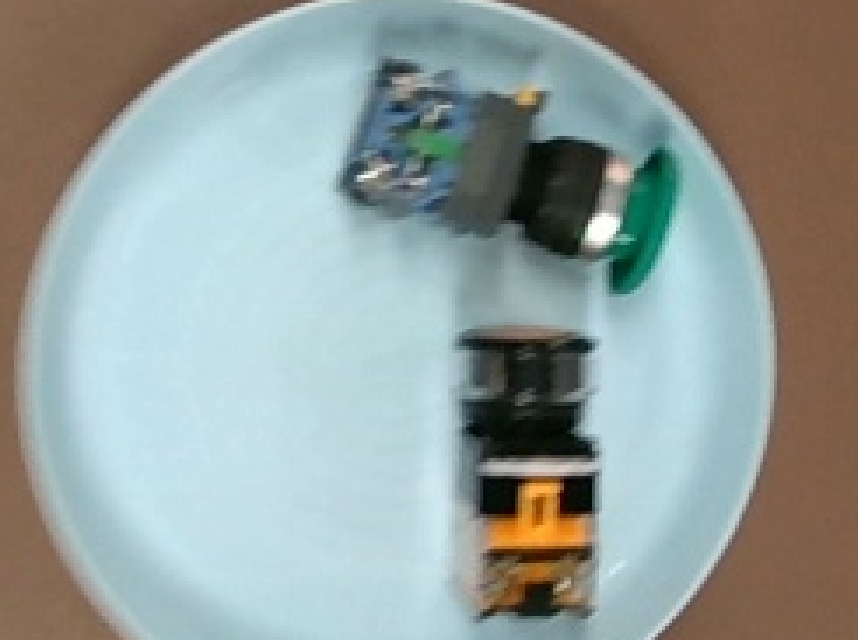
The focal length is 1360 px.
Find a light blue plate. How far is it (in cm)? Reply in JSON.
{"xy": [236, 361], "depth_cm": 33.9}
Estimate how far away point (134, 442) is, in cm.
33.6
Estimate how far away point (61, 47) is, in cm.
33.3
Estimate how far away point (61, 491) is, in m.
0.321
